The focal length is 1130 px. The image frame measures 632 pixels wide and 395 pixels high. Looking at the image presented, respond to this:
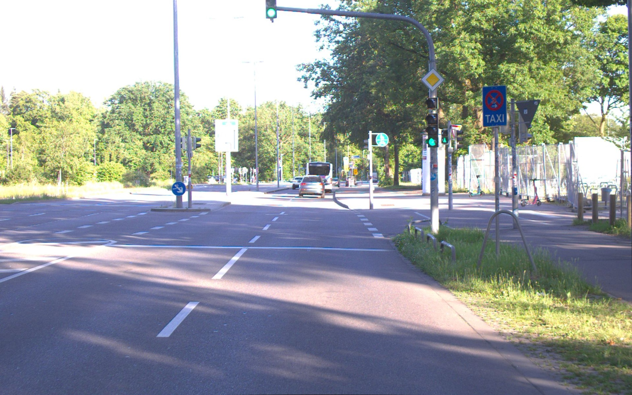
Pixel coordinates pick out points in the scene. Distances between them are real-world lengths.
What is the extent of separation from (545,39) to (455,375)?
65.3 metres

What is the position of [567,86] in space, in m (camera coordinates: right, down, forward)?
(17.25, -7.21, 76.59)

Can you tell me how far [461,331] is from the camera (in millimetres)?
11211

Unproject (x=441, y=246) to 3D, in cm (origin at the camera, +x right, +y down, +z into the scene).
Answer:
(240, 98, 2128)

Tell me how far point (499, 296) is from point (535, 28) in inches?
2315

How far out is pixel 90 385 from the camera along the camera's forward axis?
8.18 m

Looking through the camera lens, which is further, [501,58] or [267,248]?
[501,58]

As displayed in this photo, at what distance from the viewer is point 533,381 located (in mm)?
8624

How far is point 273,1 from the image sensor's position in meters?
27.0

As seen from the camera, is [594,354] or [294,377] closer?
[294,377]

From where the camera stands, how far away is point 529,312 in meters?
12.6

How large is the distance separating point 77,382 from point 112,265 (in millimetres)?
10203

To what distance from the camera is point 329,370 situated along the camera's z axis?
8882mm

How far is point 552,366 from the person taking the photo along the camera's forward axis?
925cm

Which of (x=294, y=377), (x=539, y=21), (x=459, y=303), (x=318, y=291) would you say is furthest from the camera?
(x=539, y=21)

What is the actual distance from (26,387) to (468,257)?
1158 centimetres

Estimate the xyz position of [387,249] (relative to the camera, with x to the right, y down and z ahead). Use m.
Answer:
(1.56, 1.17, 23.92)

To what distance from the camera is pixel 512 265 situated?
16543 mm

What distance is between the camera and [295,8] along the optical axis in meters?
27.2

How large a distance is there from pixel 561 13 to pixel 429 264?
56092 mm

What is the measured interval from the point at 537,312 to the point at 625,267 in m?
5.57

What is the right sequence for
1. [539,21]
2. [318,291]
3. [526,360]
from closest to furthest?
1. [526,360]
2. [318,291]
3. [539,21]

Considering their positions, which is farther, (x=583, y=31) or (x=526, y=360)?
(x=583, y=31)
